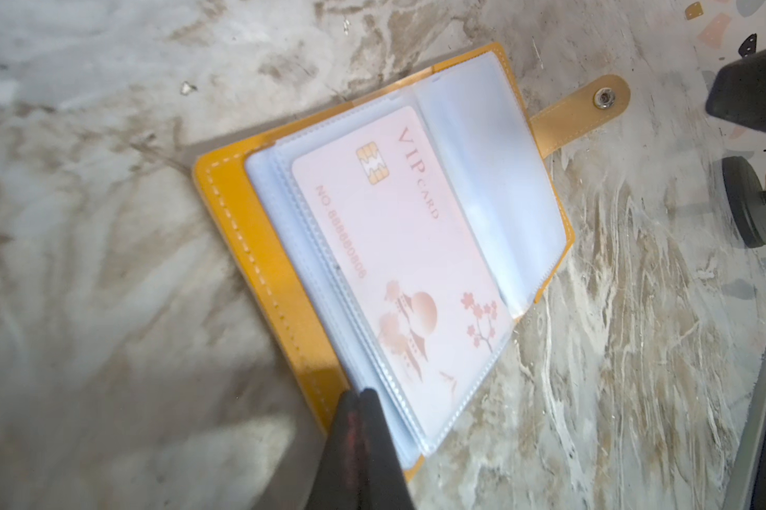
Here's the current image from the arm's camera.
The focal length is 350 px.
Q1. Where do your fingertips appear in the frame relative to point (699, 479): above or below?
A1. above

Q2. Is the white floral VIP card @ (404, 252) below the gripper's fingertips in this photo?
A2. no

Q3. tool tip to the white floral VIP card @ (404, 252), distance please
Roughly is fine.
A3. 5 cm

